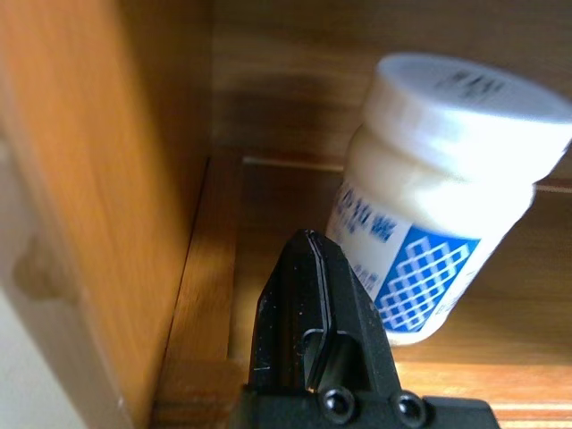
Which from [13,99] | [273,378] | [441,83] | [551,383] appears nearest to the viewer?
[13,99]

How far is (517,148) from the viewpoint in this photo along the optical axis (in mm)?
77

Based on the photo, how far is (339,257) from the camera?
9.0 cm

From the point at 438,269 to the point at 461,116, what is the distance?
46 millimetres

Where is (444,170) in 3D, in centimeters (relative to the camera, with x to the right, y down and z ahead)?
(3.8, -1.1, 8.4)

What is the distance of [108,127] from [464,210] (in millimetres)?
83

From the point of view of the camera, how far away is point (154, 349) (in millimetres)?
89

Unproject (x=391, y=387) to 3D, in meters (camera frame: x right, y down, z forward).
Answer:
(0.019, 0.031, 0.063)

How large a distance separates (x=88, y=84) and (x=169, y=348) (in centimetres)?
8.2

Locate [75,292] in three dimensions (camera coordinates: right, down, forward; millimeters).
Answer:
(-39, 14, 65)

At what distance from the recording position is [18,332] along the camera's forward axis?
2.60 inches

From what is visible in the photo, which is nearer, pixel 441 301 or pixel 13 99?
pixel 13 99

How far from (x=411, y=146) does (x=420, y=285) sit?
45 mm

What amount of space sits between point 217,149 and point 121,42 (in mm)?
159

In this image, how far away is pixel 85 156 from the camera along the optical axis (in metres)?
0.07

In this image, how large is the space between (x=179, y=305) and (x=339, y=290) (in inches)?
2.57

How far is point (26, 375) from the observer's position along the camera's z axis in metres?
0.07

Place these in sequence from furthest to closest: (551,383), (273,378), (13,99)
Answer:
(551,383) → (273,378) → (13,99)

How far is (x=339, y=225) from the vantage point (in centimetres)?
11.4

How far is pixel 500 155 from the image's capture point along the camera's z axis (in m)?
0.08

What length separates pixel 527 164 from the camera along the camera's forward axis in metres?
0.08

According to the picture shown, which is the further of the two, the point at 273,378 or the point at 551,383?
the point at 551,383

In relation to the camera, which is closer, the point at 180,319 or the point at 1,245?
the point at 1,245
